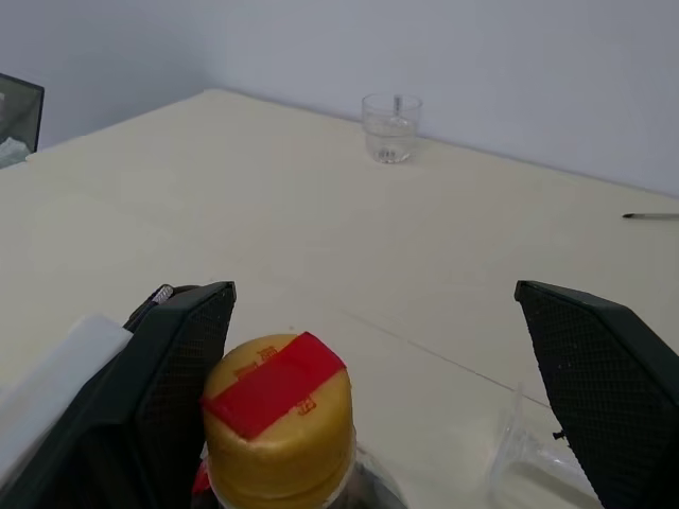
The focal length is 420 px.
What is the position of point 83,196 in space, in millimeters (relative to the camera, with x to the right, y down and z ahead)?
(-322, -76, 529)

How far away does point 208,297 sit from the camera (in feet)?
0.271

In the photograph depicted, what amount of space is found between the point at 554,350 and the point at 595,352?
14mm

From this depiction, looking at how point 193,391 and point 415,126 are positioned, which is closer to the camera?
point 193,391

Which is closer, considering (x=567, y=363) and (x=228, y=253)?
(x=567, y=363)

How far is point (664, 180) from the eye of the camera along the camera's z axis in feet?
1.721

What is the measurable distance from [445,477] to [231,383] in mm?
238

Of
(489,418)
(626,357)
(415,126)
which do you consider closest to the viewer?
(626,357)

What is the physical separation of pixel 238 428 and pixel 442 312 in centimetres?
32.5

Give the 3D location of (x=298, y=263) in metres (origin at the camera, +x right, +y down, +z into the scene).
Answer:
(-0.036, 0.008, 0.425)

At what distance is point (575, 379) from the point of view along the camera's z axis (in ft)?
0.256

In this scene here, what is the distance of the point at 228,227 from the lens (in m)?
0.473

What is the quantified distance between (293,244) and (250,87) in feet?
1.541

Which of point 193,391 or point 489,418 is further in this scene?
point 489,418

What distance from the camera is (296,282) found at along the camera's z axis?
0.403 m

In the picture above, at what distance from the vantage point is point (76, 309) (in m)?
0.378

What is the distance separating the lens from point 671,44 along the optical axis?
45.2cm

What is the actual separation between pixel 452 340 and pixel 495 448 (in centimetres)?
9.3

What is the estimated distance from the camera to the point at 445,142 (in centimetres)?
64.7

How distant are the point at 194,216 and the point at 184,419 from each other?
1.482ft

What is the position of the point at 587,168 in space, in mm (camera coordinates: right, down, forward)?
(345, -120, 563)

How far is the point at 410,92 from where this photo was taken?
0.630m

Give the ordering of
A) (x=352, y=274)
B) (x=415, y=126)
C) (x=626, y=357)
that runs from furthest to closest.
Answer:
(x=415, y=126), (x=352, y=274), (x=626, y=357)
